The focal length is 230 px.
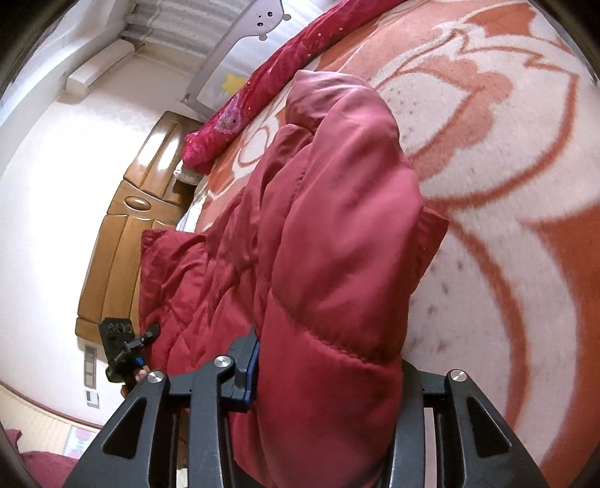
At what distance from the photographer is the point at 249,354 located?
8.9 cm

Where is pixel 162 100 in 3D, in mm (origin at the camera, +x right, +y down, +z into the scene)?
(-1226, -1357, 1364)

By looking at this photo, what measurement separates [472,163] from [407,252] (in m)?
0.18

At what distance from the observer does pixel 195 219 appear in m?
0.96

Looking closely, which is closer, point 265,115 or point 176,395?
point 176,395

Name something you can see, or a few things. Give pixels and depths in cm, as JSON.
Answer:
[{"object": "coat", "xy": [337, 233], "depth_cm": 7.3}, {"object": "wooden headboard", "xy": [124, 225], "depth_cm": 107.6}, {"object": "long red bolster", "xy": [270, 78], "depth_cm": 73.8}]

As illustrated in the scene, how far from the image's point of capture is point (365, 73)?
34.8 cm

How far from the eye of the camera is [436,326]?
15.6 cm

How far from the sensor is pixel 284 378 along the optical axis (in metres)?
0.07

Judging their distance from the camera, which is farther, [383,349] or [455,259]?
[455,259]

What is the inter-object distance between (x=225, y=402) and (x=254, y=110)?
3.529ft

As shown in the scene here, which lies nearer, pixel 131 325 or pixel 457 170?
pixel 457 170

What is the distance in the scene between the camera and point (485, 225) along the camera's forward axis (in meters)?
0.14

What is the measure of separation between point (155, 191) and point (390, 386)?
5.274 ft

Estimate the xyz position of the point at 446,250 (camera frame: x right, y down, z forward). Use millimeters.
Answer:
(120, -6, 170)

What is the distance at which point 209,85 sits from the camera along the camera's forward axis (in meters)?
1.25

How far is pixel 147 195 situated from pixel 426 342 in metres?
1.58

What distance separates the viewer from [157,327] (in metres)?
0.31
